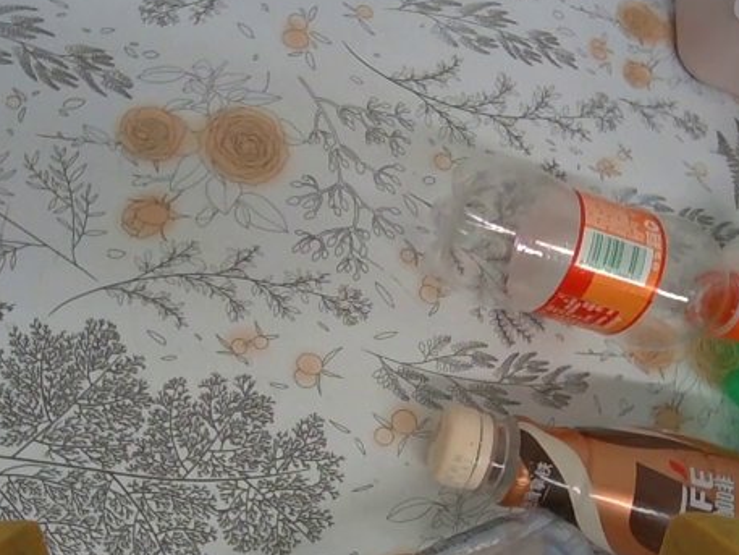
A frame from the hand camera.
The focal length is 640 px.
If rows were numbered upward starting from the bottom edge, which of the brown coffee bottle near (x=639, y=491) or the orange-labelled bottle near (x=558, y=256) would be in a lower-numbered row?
the brown coffee bottle
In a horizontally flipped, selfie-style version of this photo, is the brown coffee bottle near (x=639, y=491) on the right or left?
left
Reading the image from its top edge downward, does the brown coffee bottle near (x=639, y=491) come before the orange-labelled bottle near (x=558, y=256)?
no
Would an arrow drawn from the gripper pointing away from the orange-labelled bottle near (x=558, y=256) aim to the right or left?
left
